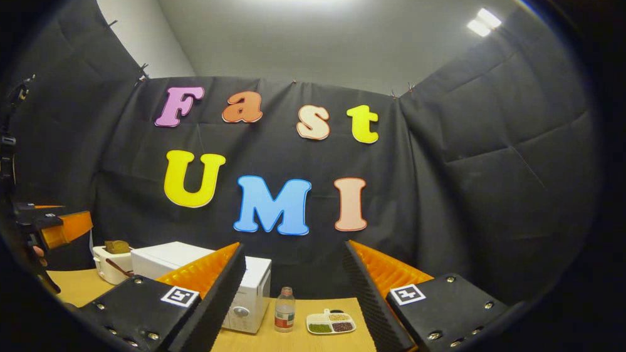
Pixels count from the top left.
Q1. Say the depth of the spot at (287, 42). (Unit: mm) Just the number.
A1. 1702

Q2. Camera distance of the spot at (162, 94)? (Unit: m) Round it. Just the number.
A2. 0.87

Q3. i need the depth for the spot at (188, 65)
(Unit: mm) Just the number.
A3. 1816

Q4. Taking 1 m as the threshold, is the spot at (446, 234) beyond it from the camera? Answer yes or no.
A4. No.

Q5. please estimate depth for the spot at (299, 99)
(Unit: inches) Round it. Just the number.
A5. 42

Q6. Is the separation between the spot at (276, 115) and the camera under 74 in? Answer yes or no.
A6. Yes.

